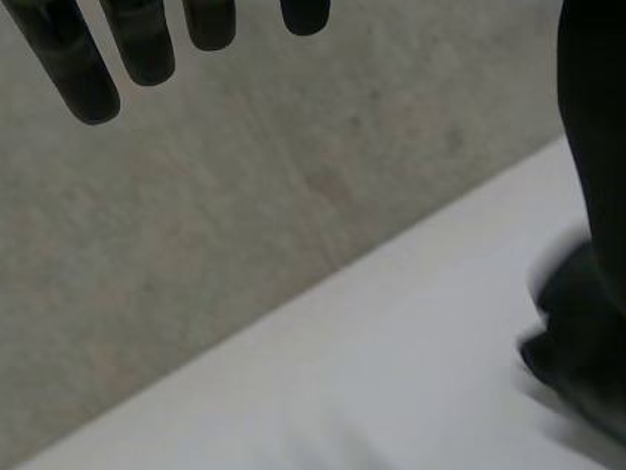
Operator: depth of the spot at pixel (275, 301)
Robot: Around 0.701 meters.
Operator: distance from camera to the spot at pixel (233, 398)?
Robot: Around 0.519 meters.
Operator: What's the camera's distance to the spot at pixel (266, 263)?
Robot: Around 0.694 meters.
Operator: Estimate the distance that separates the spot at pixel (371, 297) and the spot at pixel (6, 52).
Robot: Around 0.442 meters.
